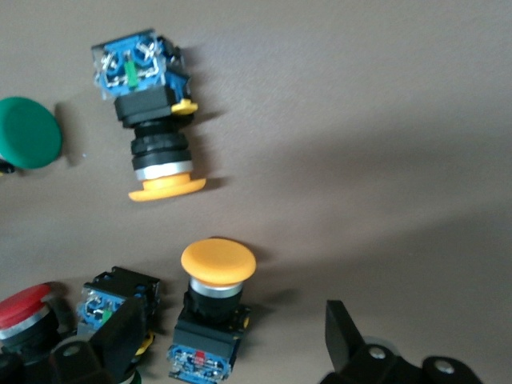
### Were the red-capped button at (18, 307) moved across to the gripper's other side, would it appear right of the gripper in the image?
yes

### Horizontally speaking, is the red-capped button at (18, 307) between the yellow button at (218, 262) and the right edge of the image?
no

